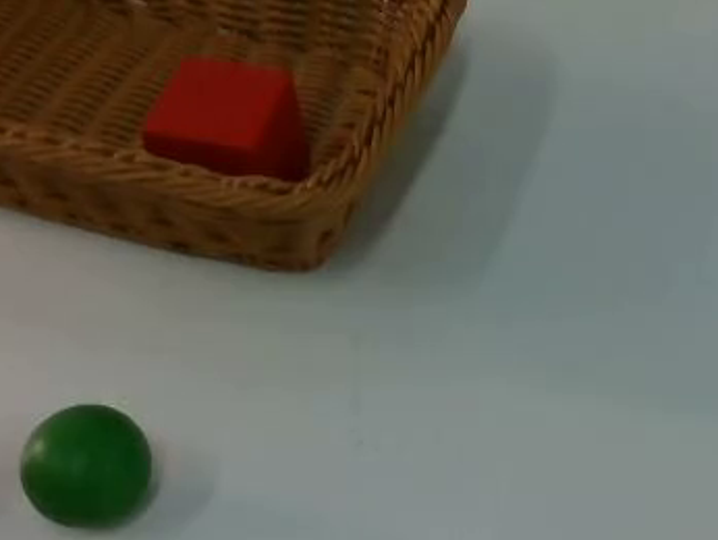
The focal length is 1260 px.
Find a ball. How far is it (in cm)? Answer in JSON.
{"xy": [86, 472], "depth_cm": 43.9}
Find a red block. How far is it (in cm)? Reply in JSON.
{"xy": [223, 119], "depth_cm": 50.8}
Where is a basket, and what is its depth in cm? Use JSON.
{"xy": [11, 11], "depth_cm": 65.2}
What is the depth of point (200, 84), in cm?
52.3
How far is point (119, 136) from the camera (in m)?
0.588
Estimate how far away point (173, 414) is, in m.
0.497
